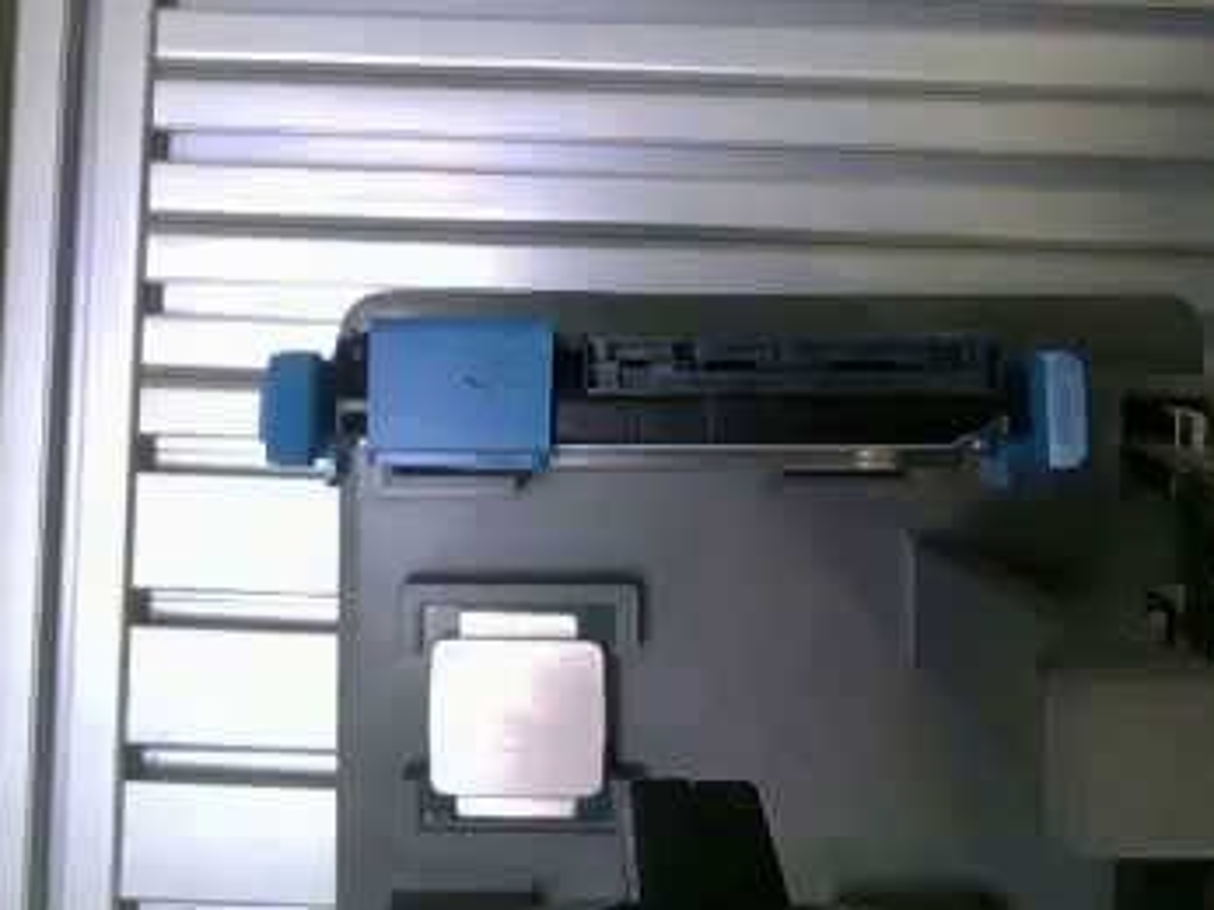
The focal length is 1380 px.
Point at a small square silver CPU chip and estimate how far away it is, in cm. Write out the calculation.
Location: (512, 722)
Endpoints: (517, 638), (517, 817)
Apparent size = 817 − 638 = 179 px
True size ≈ 4.3 cm
Depth = focal length × true size / apparent size = 1380 × 4.3 / 179 = 33.2 cm
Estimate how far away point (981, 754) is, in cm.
33.5
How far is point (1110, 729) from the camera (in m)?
0.205
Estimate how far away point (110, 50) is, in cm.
35.7
